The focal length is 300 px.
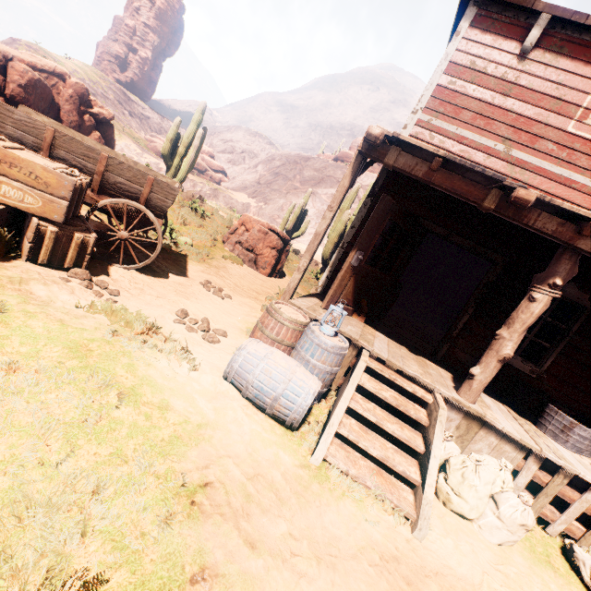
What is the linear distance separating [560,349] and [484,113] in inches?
180

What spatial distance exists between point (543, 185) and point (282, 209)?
33.3 metres

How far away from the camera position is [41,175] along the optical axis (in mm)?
3439

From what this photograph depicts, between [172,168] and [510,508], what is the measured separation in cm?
1537

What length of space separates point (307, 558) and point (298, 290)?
849 centimetres

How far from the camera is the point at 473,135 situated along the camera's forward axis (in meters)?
5.54

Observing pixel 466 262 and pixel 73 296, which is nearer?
pixel 73 296

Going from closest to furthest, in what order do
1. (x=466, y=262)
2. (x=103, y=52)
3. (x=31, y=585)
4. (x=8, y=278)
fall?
(x=31, y=585), (x=8, y=278), (x=466, y=262), (x=103, y=52)

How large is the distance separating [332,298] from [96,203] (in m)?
4.16

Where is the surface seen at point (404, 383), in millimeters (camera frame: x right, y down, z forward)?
(1558, 1256, 4207)

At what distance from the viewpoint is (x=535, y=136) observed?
5297 millimetres

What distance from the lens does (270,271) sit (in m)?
9.79

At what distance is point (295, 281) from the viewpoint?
485cm

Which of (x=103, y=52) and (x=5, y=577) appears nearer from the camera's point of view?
(x=5, y=577)

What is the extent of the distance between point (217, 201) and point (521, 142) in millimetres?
32362

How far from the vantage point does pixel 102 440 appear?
84.4 inches

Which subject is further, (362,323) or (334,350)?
(362,323)

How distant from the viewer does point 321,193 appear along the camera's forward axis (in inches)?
1497

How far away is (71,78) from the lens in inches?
425

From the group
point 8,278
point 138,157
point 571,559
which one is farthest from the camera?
point 138,157

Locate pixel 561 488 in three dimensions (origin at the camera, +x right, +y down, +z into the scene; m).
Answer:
(3.58, 2.59, 3.97)

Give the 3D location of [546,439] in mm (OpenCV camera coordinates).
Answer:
(3825, 2191, 4508)

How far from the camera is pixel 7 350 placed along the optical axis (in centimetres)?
246
